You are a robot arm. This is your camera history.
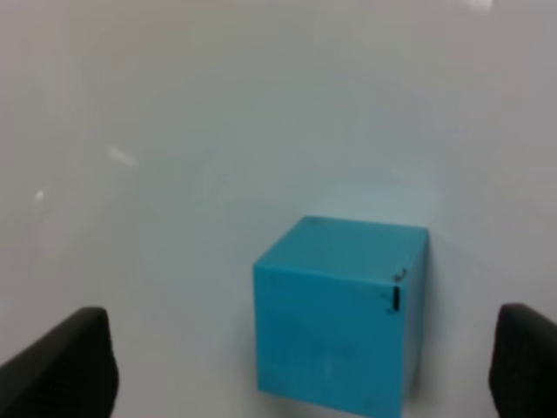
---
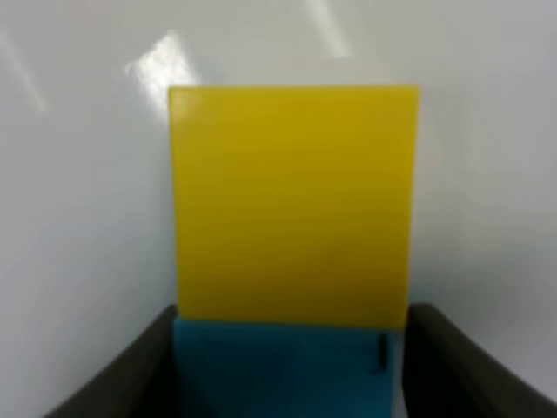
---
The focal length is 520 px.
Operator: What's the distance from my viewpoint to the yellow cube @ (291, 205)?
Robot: about 97 mm
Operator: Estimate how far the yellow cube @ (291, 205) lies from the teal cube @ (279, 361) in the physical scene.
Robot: about 30 mm
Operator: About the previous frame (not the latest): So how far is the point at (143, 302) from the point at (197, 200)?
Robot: about 48 mm
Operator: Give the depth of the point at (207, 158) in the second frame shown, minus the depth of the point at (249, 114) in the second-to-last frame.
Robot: -102 mm
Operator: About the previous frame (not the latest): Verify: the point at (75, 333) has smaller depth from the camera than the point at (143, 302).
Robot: yes
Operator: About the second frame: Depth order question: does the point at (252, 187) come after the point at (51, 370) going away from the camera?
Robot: no
